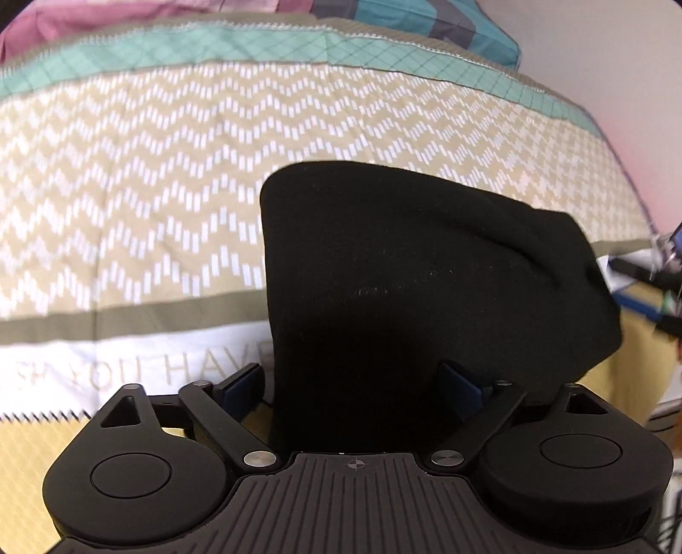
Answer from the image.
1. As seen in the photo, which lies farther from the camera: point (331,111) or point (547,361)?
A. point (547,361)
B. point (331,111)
B
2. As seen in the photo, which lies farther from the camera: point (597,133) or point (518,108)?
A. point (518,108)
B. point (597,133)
B
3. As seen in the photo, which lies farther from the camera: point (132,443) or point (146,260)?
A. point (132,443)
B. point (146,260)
B
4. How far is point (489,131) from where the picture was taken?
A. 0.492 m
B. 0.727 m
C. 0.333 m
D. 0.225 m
C
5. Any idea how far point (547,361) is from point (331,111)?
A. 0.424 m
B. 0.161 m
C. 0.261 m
C
